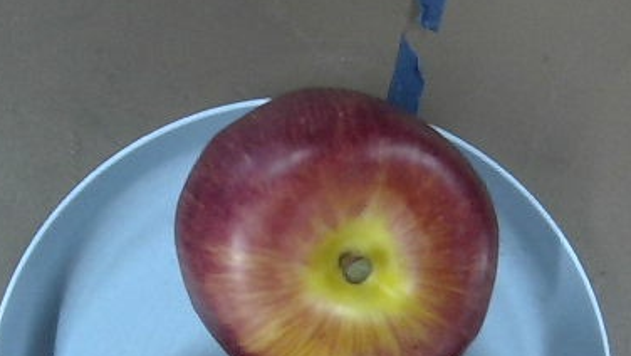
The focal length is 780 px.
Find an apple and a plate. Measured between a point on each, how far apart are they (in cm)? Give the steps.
Apple: at (338, 225), depth ≈ 16.7 cm
Plate: at (94, 326), depth ≈ 23.5 cm
Gap across the image ≈ 7.4 cm
Depth gap = 23.5 - 16.7 = 6.8 cm
Distance = √(gap across the image² + depth gap²) = √(7.4² + 6.8²) = 10.0 cm
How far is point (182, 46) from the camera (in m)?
0.23
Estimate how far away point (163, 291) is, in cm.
23.4
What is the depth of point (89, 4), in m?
0.23
